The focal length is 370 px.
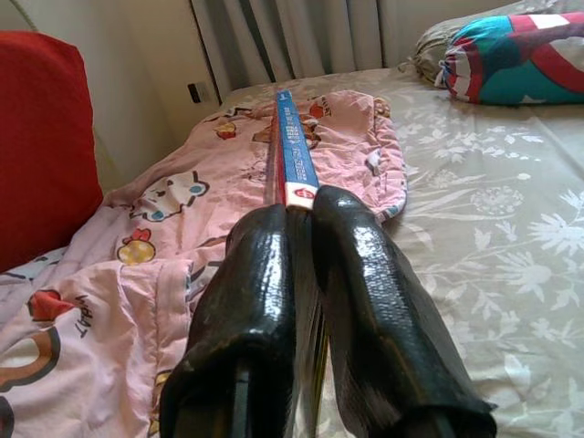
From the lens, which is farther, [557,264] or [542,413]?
[557,264]

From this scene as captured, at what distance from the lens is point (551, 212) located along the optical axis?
56.5 cm

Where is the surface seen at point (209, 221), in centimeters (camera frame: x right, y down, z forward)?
(-15.5, 1.3, 68.5)

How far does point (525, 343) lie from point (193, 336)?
464 millimetres

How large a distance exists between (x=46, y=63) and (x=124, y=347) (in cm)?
48.6

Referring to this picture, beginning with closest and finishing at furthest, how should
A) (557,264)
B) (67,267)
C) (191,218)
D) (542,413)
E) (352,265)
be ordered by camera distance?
(352,265)
(542,413)
(557,264)
(67,267)
(191,218)

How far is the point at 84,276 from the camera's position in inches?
20.03

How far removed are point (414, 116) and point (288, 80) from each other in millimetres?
556

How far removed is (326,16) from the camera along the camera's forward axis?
3.974 ft

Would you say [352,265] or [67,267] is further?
[67,267]

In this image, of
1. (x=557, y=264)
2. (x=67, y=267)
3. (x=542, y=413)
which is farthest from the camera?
(x=67, y=267)

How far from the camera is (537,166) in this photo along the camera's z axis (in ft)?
2.163

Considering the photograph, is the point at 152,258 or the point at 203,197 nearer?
the point at 152,258

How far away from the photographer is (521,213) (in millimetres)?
575

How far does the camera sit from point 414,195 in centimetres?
66.4

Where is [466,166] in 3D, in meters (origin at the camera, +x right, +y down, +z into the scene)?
(0.339, -0.093, 0.704)

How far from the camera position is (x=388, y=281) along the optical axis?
0.061 meters

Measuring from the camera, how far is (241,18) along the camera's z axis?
122.9 cm

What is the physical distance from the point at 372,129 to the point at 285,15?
2.060 feet

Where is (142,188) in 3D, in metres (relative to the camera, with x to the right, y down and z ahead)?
(-0.346, -0.060, 0.845)

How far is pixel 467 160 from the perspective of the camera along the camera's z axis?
72.0cm

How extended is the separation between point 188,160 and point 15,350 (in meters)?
0.556

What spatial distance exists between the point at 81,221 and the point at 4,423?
499mm
